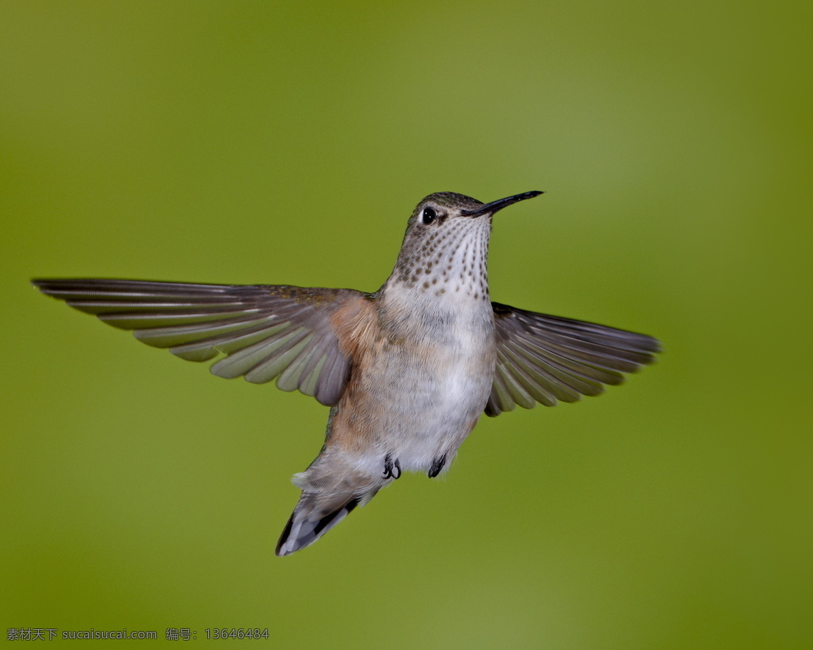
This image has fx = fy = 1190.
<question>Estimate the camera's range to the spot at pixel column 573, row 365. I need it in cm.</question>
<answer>Looks like 24.3 cm.</answer>
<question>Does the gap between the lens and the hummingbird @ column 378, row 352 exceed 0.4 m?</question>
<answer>No</answer>
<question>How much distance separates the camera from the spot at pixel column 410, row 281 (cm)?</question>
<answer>The spot at pixel column 410, row 281 sits about 20.4 cm away.</answer>
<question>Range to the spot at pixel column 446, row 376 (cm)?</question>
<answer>Approximately 20.2 cm.</answer>
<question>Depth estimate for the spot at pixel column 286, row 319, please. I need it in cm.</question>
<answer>Looks like 20.5 cm.</answer>
